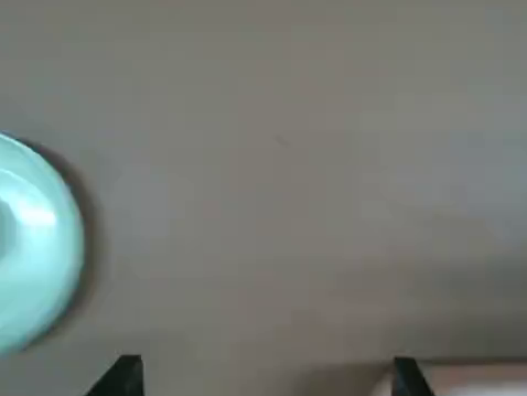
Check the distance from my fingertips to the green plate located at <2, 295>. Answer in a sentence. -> The Euclidean distance from the gripper fingertips to the green plate located at <2, 295> is 331 mm.
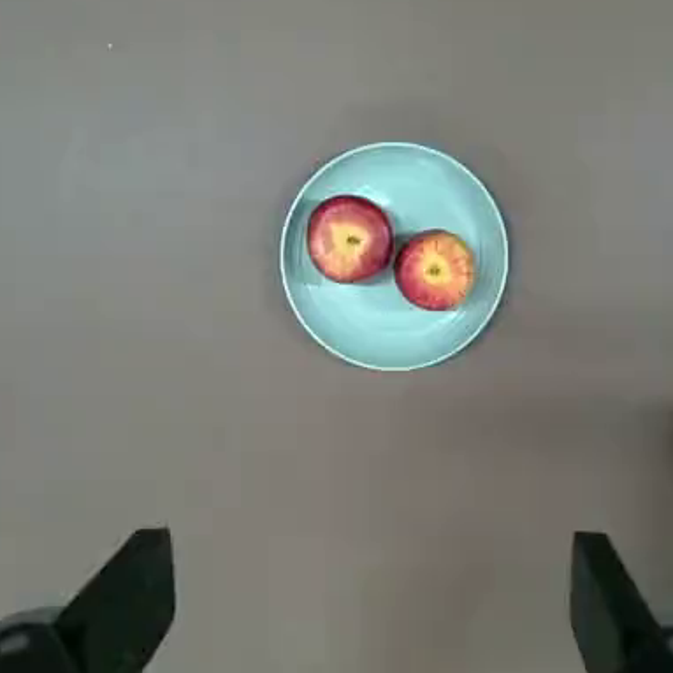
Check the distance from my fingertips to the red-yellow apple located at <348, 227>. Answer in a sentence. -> The Euclidean distance from the gripper fingertips to the red-yellow apple located at <348, 227> is 409 mm.
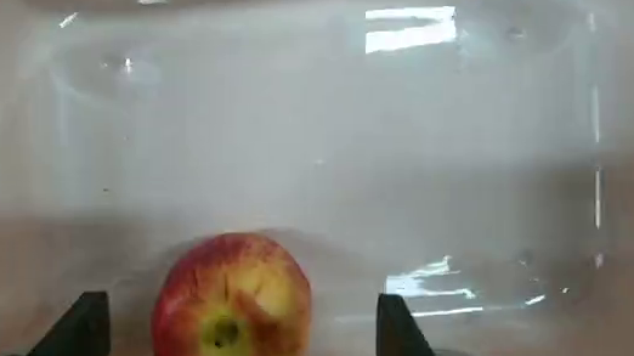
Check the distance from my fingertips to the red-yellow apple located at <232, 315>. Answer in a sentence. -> The Euclidean distance from the gripper fingertips to the red-yellow apple located at <232, 315> is 25 mm.
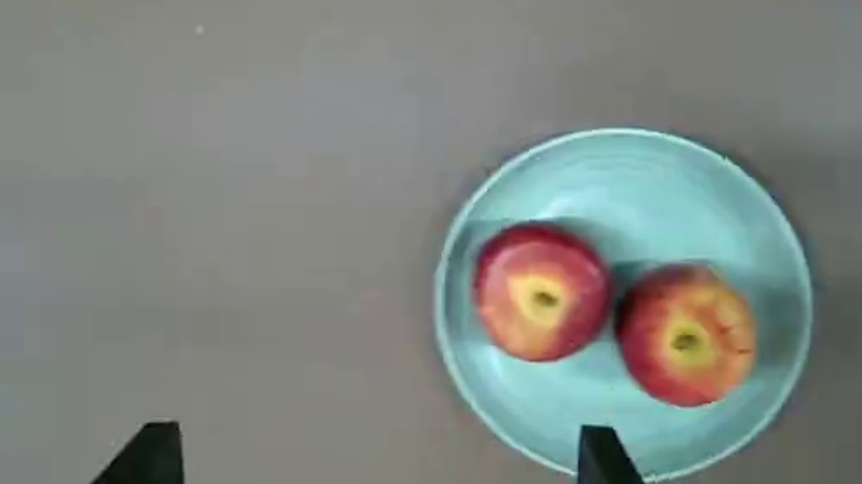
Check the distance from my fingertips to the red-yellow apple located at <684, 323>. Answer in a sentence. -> The Euclidean distance from the gripper fingertips to the red-yellow apple located at <684, 323> is 216 mm.
